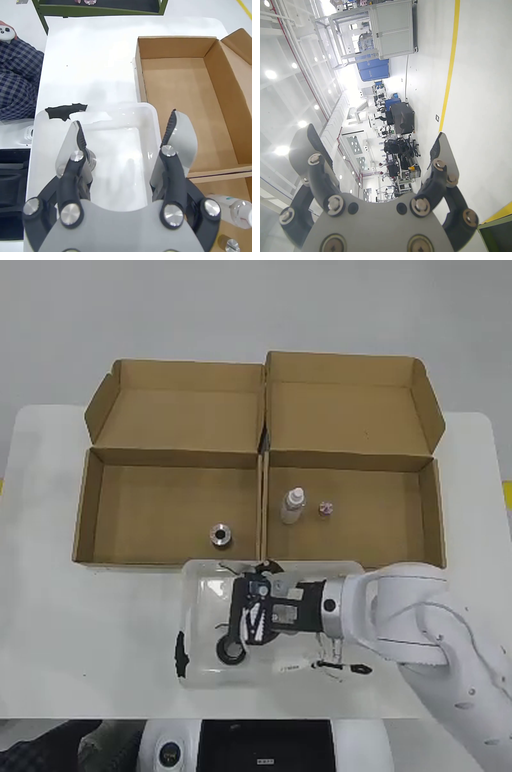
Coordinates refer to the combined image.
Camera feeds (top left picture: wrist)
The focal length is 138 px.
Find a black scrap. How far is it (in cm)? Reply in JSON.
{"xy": [63, 111], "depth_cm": 22.2}
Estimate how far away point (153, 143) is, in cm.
22.5
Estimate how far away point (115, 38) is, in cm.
41.3
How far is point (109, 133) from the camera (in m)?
0.310
